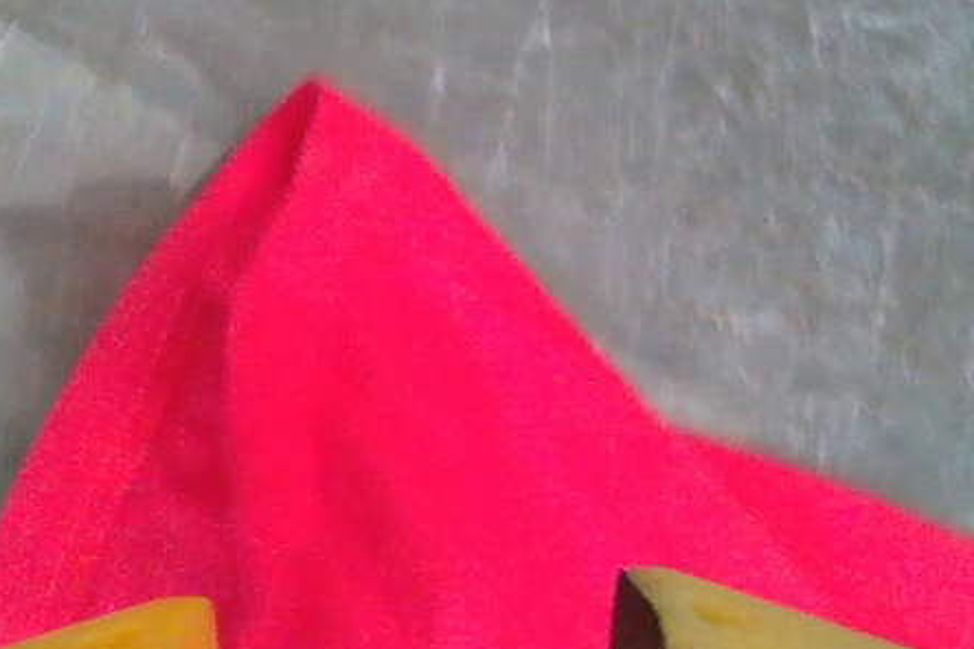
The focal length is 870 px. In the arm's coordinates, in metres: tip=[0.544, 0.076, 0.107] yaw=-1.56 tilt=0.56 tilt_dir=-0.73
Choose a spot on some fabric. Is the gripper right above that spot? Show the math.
Fabric: at (336, 426)
Spot straight below the gripper: (254, 455)
Error right in the image ≈ 0.017 m
Error up in the image ≈ 0.005 m
Image right, in the arm's axes = (cos(yaw), sin(yaw)) = (cos(-1.56), sin(-1.56)) = (0.011, -1.000)
Image up, in the arm's axes = (-sin(yaw), cos(yaw)) = (1.000, 0.011)
Move = error right · image right + error up · image up = 0.017 · (0.011, -1.000) + 0.005 · (1.000, 0.011) = (0.005, -0.017) m
New position = tip + move = (0.544, 0.076) + (0.005, -0.017) = (0.549, 0.059) m
Distance to move = √(0.005² + (-0.017)²) = 0.018 m
Lined up (within 0.02 m)? 0.018 < 0.02, so yes
